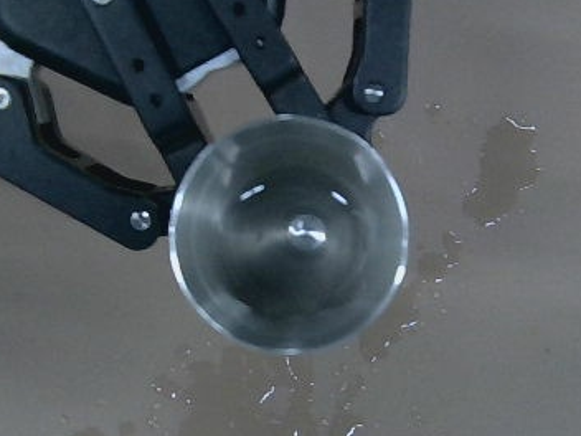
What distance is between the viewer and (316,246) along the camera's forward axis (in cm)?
17.8

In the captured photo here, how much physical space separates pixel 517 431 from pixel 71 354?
22.3cm

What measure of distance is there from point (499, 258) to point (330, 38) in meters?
0.148

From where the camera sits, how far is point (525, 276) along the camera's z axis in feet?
1.276

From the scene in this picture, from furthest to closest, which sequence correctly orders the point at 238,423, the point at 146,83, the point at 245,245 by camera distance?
1. the point at 238,423
2. the point at 146,83
3. the point at 245,245

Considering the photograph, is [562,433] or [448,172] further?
[448,172]

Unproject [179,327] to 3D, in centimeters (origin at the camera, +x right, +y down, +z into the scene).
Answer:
(-5.5, 5.4, 37.8)

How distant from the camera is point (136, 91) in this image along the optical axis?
20.5 centimetres

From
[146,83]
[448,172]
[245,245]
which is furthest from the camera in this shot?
[448,172]

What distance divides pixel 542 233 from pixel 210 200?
0.269m

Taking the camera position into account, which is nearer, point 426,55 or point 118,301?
point 118,301

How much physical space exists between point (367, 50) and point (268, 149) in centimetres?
5.4

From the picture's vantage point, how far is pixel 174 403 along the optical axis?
368 mm

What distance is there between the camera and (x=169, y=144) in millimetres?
208

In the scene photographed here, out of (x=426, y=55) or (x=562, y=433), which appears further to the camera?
(x=426, y=55)

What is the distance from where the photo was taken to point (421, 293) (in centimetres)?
38.5

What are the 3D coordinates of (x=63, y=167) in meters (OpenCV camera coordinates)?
(-0.061, -0.013, 0.211)

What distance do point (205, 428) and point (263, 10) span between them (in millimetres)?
227

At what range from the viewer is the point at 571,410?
1.220 feet

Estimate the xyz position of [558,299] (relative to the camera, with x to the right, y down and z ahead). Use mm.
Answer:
(139, 42, 386)

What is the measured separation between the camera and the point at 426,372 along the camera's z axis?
1.231 ft

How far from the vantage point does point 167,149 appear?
209 mm

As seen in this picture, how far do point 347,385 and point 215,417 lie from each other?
0.218ft
